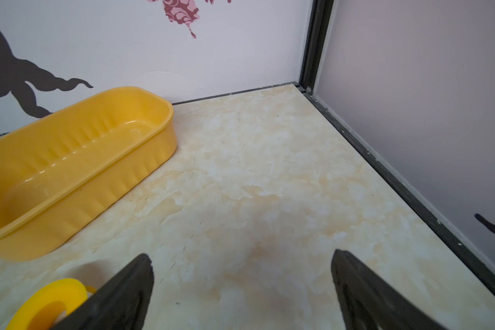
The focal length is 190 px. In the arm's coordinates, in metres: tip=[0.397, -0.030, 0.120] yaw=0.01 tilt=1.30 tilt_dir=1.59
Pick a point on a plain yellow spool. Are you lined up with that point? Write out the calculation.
Plain yellow spool: at (62, 296)
Going straight down, the gripper lands at: (251, 315)
Offset right in the image ~ -0.162 m
Offset up in the image ~ 0.008 m
Image right, in the arm's axes = (cos(yaw), sin(yaw)) = (cos(0.01), sin(0.01)) = (1.000, 0.010)
Image up, in the arm's axes = (-sin(yaw), cos(yaw)) = (-0.010, 1.000)
Move = offset right * image right + offset up * image up = -0.162 * (1.000, 0.010) + 0.008 * (-0.010, 1.000) = (-0.162, 0.006) m
Goal = tip + move = (0.397, -0.030) + (-0.162, 0.006) = (0.235, -0.024) m
Distance to move = sqrt((-0.162)**2 + 0.006**2) = 0.162 m
Lined up (within 0.02 m)? 0.162 >= 0.02, so no
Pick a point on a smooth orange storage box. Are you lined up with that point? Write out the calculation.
Smooth orange storage box: at (60, 168)
Going straight down, the gripper lands at: (251, 315)
Offset right in the image ~ -0.288 m
Offset up in the image ~ 0.164 m
Image right, in the arm's axes = (cos(yaw), sin(yaw)) = (cos(0.01), sin(0.01)) = (1.000, 0.010)
Image up, in the arm's axes = (-sin(yaw), cos(yaw)) = (-0.010, 1.000)
Move = offset right * image right + offset up * image up = -0.288 * (1.000, 0.010) + 0.164 * (-0.010, 1.000) = (-0.290, 0.161) m
Goal = tip + move = (0.397, -0.030) + (-0.290, 0.161) = (0.107, 0.131) m
Distance to move = sqrt((-0.290)**2 + 0.161**2) = 0.332 m
Lined up (within 0.02 m)? 0.332 >= 0.02, so no
